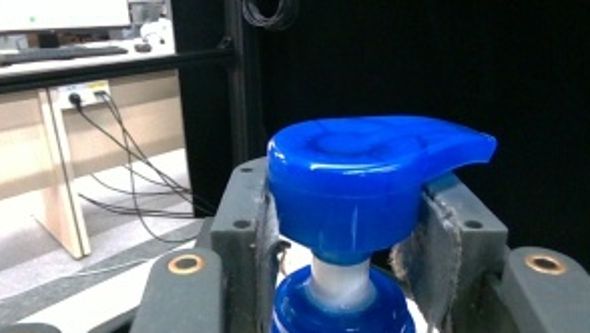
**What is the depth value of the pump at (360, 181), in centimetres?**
Maybe 8.2 cm.

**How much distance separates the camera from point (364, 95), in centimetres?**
Close to 122.6 cm.

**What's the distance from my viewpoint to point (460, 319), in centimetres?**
Approximately 7.8 cm.

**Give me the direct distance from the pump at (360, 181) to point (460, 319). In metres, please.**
Approximately 0.031 m.

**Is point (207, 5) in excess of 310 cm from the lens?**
no

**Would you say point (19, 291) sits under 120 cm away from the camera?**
no

